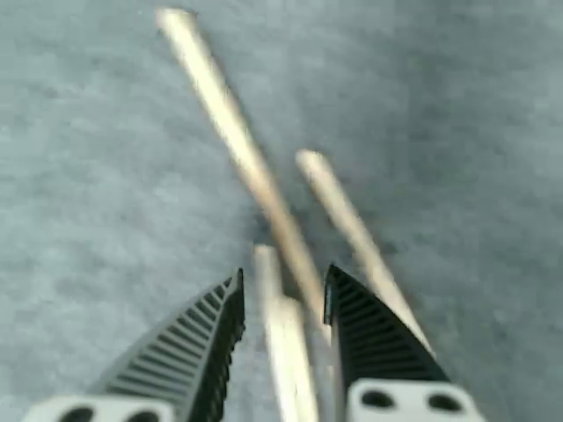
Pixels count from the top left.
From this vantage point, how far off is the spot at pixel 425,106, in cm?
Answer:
12.8 centimetres
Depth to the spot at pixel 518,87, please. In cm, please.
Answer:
12.5 centimetres
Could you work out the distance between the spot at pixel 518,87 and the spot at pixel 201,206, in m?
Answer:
0.108 metres
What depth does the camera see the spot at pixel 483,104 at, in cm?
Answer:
12.7 centimetres
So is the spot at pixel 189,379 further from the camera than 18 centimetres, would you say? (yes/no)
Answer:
no
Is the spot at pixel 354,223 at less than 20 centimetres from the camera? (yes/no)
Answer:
yes
